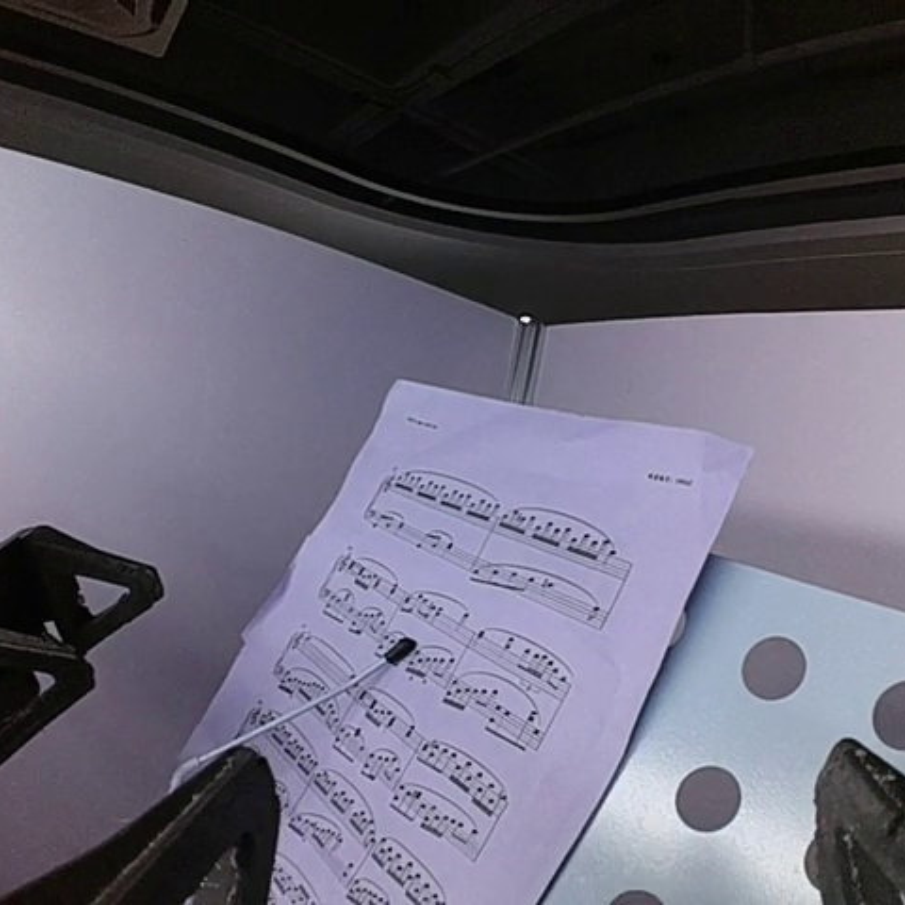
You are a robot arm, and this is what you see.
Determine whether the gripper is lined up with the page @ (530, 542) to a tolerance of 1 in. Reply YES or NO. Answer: NO
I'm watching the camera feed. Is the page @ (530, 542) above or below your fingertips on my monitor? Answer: above
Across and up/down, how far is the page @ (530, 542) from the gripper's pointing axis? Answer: left: 3 mm, then down: 49 mm
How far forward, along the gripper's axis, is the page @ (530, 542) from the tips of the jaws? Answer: 156 mm
